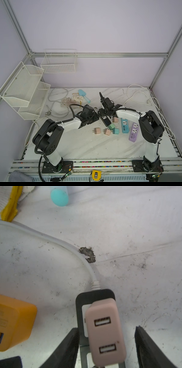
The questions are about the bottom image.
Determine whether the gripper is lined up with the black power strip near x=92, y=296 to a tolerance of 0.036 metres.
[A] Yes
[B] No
A
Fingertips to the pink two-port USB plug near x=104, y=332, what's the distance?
2.1 centimetres
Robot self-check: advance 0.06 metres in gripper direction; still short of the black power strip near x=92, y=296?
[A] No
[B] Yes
A
